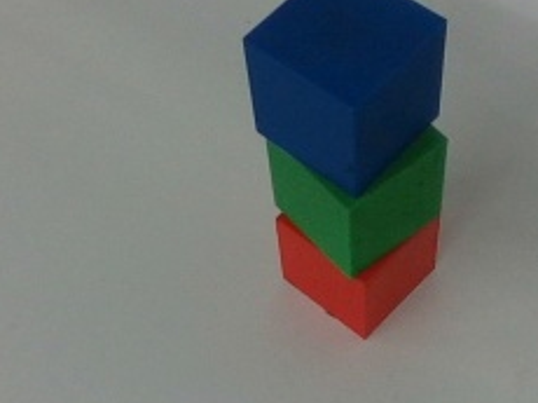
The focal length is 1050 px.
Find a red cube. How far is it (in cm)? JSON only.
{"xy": [352, 284], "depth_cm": 43.9}
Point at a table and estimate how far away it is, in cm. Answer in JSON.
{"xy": [15, 144], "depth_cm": 52.7}
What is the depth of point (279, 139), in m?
0.396
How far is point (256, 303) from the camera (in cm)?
47.6
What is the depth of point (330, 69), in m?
0.356
